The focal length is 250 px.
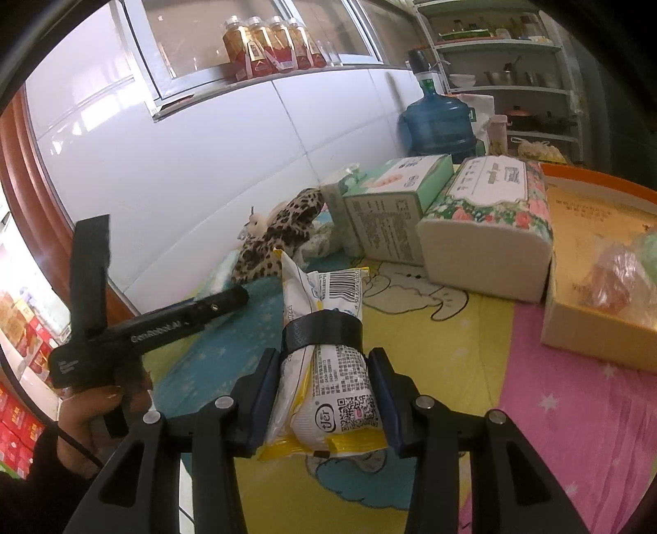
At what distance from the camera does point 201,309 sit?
0.152 metres

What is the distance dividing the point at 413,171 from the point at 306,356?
0.507 ft

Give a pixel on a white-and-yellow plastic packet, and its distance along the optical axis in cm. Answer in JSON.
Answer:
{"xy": [328, 393], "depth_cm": 9.3}

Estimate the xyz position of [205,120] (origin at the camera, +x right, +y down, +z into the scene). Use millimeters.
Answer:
(-202, -279, 320)

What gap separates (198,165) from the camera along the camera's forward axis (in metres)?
0.336

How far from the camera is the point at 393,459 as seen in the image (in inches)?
3.84

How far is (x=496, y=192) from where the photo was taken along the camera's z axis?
12.4cm

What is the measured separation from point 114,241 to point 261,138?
319 mm

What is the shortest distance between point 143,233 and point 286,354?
327 mm

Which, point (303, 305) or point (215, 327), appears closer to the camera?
point (303, 305)

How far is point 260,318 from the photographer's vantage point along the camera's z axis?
0.732 ft

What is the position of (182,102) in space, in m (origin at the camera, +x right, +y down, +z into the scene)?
(-0.234, -0.301, 0.279)

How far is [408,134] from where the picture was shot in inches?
32.08

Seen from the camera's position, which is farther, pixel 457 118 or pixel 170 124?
pixel 457 118

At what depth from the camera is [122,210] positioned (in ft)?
0.852

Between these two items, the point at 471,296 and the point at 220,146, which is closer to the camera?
the point at 471,296

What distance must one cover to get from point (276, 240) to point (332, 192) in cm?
6.2

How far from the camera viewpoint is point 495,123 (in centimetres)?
84.7

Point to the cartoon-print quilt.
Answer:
(554,410)
